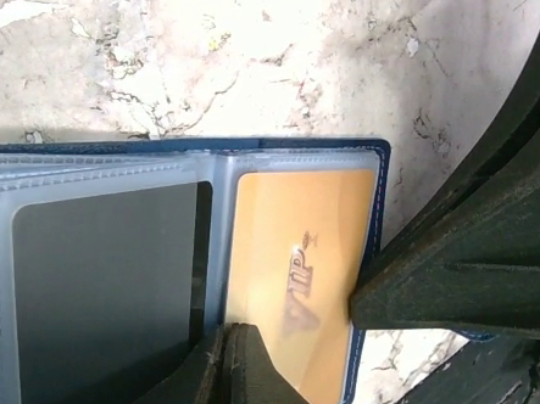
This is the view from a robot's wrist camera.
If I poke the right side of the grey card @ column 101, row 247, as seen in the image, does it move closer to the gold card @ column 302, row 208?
no

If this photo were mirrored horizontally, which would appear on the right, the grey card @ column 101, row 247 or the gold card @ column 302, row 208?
the grey card

